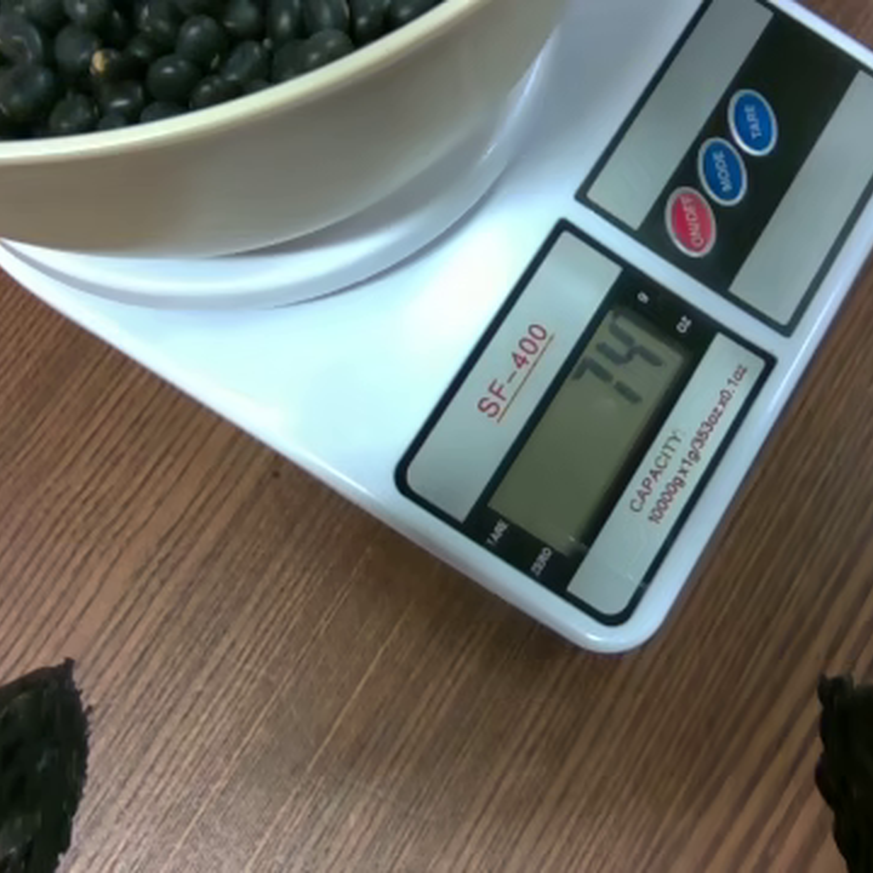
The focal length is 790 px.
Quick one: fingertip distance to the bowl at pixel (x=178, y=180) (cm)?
about 7.2 centimeters
